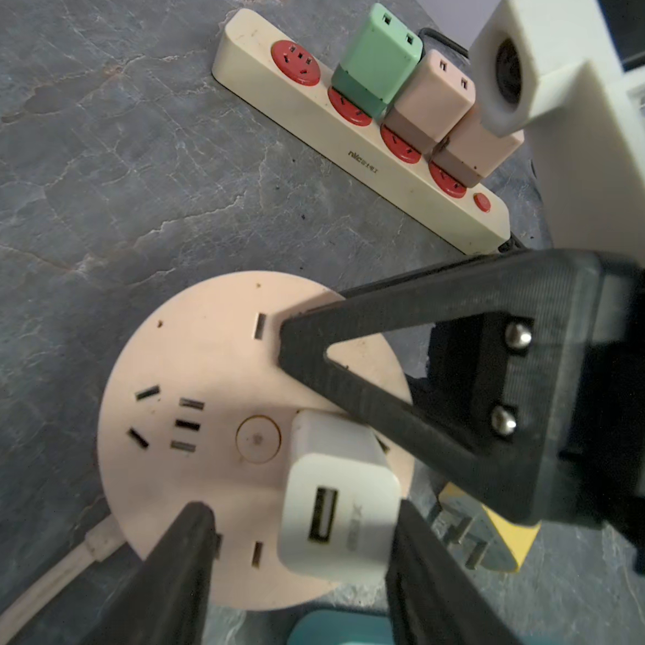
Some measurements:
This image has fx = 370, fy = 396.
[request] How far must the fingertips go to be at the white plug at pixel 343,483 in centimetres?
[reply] Estimated at 2.7 cm.
